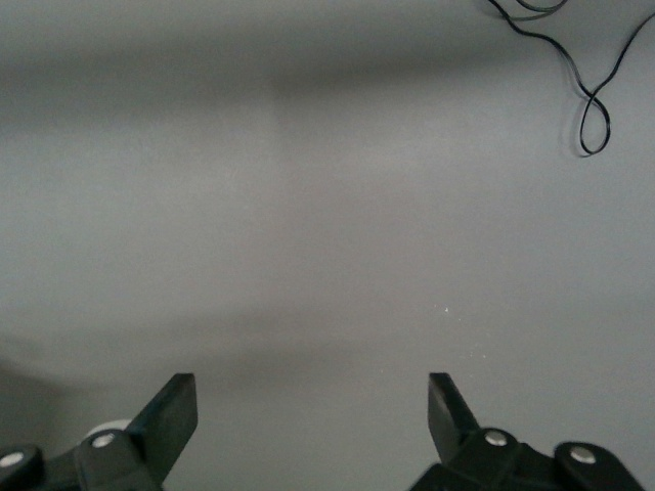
range to the spot at (547, 364) - 55.6 centimetres
range the spot at (202, 73) to the spot at (22, 83) - 24.4 centimetres
the spot at (202, 73) distance to camera - 51.5 centimetres
the spot at (411, 361) camera depth - 56.2 centimetres
range the spot at (124, 302) to the spot at (547, 364) - 60.7 centimetres
depth of the spot at (124, 302) - 56.2 centimetres
viewer distance to the spot at (22, 83) - 52.4 centimetres
the spot at (144, 301) distance to camera - 56.1 centimetres
